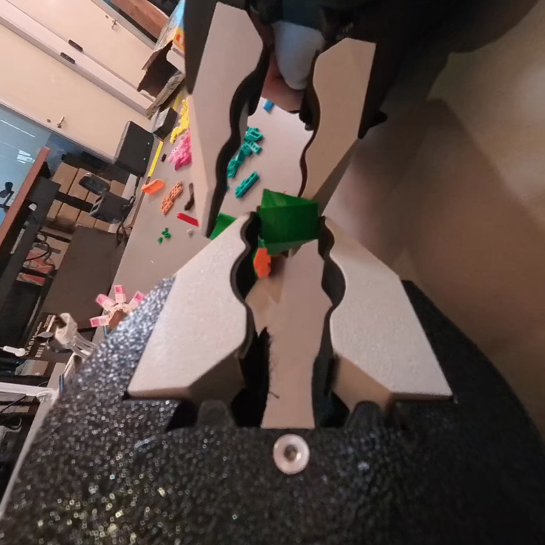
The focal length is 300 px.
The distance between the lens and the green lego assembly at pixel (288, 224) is 126 millimeters.
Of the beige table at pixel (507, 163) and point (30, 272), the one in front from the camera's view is the beige table at pixel (507, 163).
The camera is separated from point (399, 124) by 177 millimeters.
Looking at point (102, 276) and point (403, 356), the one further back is point (102, 276).
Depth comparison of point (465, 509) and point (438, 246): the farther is point (438, 246).
